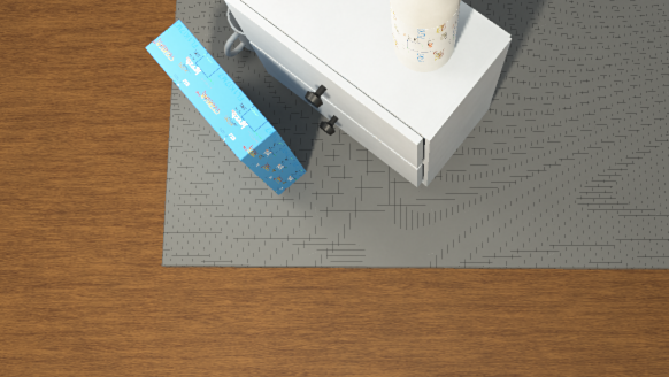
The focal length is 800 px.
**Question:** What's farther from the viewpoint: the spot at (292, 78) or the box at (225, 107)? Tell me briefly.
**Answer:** Farther: the spot at (292, 78)

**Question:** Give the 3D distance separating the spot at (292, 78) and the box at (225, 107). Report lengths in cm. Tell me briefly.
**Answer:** About 20 cm.

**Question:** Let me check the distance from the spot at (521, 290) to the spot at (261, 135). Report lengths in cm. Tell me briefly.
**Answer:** Straight line: 112 cm.

